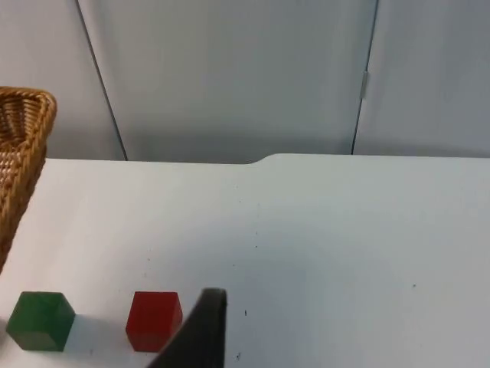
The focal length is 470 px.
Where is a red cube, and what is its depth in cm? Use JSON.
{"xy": [155, 313], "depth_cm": 51.8}
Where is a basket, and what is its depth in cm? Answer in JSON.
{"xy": [27, 110], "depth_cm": 42.1}
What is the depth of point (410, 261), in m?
0.616
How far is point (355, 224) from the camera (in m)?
0.664
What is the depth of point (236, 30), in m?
0.661
